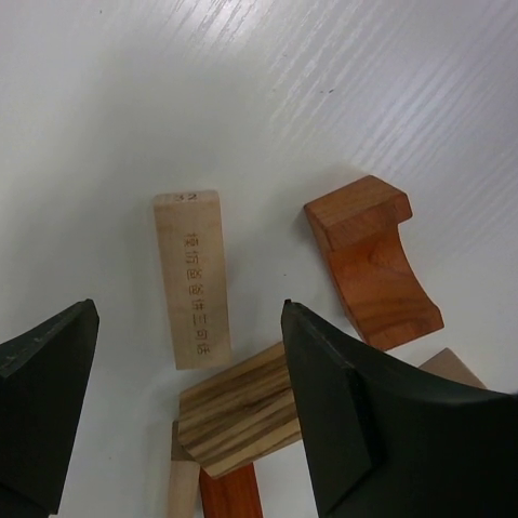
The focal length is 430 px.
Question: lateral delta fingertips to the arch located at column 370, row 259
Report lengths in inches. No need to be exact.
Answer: 3 inches to the right

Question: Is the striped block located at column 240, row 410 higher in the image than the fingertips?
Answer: no

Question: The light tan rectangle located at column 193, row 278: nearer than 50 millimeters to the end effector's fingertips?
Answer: yes

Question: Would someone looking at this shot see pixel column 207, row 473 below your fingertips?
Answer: yes

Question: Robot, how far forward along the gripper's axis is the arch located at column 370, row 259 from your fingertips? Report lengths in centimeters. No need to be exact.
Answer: about 3 centimeters

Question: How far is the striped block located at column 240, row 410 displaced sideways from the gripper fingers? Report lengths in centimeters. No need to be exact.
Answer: 2 centimeters to the right

